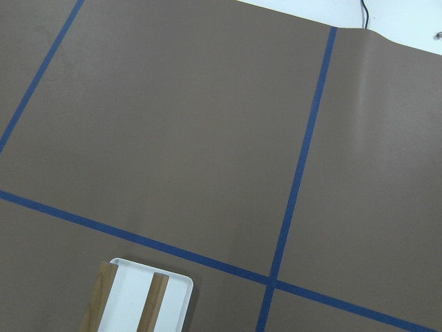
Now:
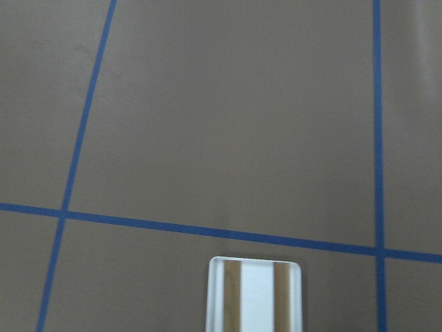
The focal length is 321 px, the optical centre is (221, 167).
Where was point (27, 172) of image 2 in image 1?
out of view
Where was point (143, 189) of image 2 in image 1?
[66, 178]
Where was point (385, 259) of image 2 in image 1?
[275, 289]
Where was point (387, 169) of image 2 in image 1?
[297, 207]
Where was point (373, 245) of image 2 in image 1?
[268, 274]
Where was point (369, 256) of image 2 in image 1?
[260, 285]
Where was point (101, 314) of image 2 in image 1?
out of view
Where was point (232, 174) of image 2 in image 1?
[154, 182]
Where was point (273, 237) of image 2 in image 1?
[177, 250]
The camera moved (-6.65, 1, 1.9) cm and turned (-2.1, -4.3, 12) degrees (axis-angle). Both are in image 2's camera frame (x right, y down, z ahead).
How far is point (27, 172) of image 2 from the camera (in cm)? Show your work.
Same point in image 1: out of view, so can't triangulate
Estimated depth ≈ 45.4 cm
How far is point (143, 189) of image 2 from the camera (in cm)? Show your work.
Same point in image 1: (66, 178)
Lens distortion: small
Without the rotation = (66, 178) rotated by (2.1, 4.3, -12) degrees = (99, 195)
Disparity in x = 99 - 143 = -44 px
Pixels from centre = 99 - 221 = -122 px
Depth = (focal length · move right - pixels from centre · move ahead) / disparity = (321 · (-6.65) - (-122) · 1.9) / (-44) = (-2134.65 - (-231.8)) / (-44) = -1902.85 / (-44) = 43.2 cm
